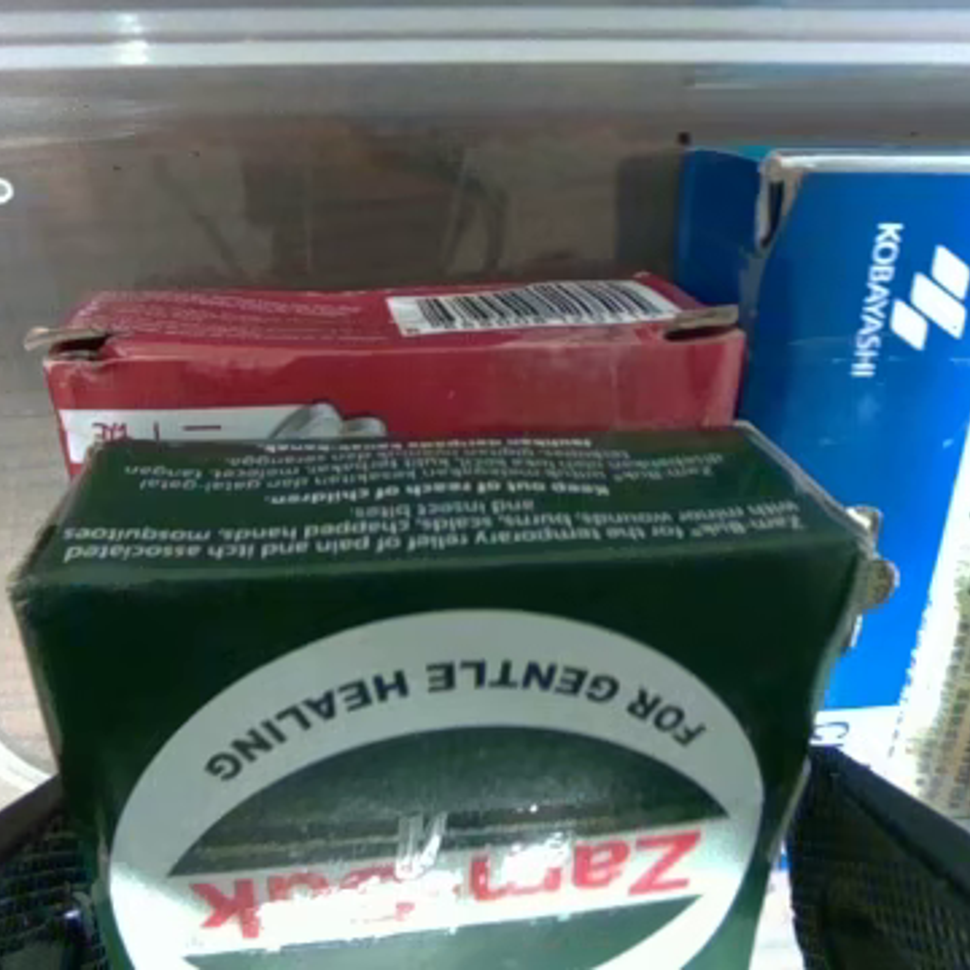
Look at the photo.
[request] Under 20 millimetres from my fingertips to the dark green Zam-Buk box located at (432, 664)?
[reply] No
